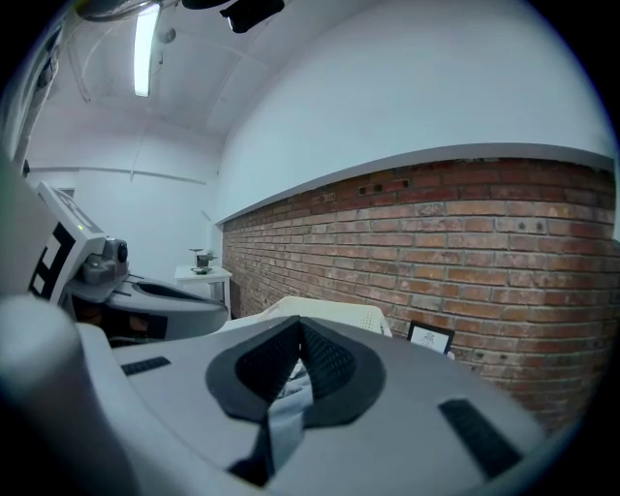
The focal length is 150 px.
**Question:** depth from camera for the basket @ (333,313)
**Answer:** 0.514 m.

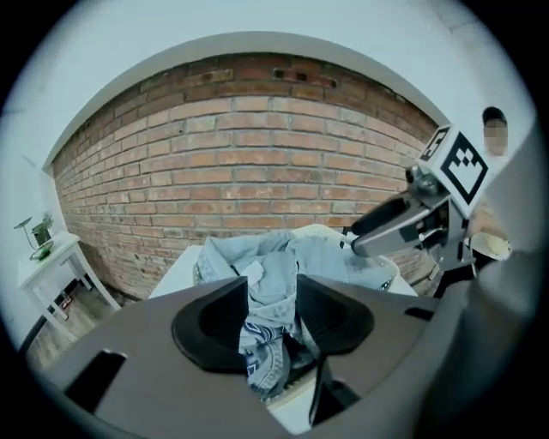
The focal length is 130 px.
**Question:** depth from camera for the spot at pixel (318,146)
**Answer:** 0.400 m.

